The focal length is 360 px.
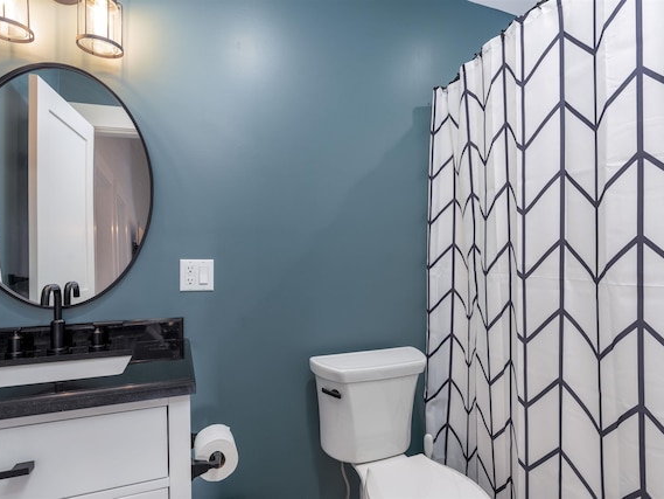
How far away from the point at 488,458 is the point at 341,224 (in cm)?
109

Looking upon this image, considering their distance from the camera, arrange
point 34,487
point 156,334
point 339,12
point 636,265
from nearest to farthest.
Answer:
point 34,487
point 636,265
point 156,334
point 339,12

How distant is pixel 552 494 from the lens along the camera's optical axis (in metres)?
1.14

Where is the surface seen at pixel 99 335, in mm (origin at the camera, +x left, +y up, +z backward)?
(788, -293, -1207)

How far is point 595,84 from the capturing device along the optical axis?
1031 millimetres

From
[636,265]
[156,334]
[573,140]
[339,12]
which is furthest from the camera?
[339,12]

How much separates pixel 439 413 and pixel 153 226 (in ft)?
4.84

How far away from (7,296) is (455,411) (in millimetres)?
1765

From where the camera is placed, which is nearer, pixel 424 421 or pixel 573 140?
pixel 573 140

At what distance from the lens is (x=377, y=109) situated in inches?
66.0

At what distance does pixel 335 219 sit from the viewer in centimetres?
160

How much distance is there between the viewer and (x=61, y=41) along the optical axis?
1216mm

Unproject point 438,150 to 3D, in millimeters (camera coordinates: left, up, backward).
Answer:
(-491, 461, -1715)

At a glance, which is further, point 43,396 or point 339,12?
point 339,12

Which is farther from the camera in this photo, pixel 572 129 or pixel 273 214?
pixel 273 214

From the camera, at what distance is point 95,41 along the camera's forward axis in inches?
48.4

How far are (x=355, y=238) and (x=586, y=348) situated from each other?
35.7 inches

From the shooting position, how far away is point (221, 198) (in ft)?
4.67

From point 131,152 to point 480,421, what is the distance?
169cm

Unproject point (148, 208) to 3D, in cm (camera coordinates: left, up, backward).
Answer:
(67, 15, -131)

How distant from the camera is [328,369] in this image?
54.6 inches

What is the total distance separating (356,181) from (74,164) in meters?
1.08

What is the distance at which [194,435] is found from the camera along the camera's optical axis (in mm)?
1242
